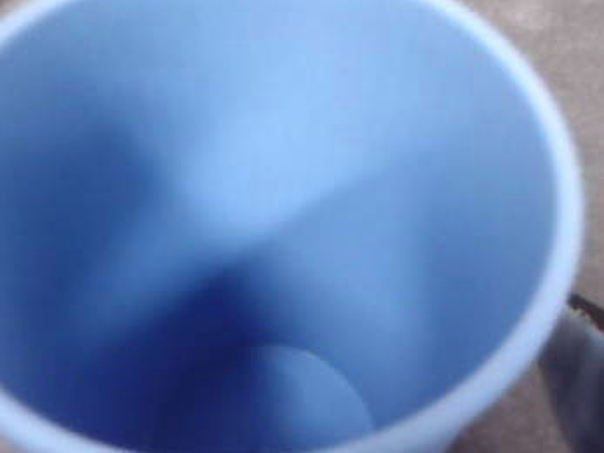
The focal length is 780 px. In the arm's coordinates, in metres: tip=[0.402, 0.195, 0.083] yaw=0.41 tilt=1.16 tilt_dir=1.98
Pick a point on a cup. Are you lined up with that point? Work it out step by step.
Cup: pixel (234, 256)
Spot straight below the gripper: (259, 438)
Offset right in the picture ≈ -0.006 m
Offset up in the picture ≈ 0.022 m
Picture right, in the arm's axes = (cos(yaw), sin(yaw)) = (cos(0.41), sin(0.41)) = (0.917, 0.399)
Picture up, in the arm's axes = (-sin(yaw), cos(yaw)) = (-0.399, 0.917)
Move = offset right × picture right + offset up × picture up = -0.006 × (0.917, 0.399) + 0.022 × (-0.399, 0.917) = (-0.014, 0.018) m
Goal = tip + move = (0.402, 0.195) + (-0.014, 0.018) = (0.388, 0.213) m
Length of the move = √((-0.014)² + 0.018²) = 0.023 m
Lined up (within 0.02 m)? 0.023 ≥ 0.02, so no
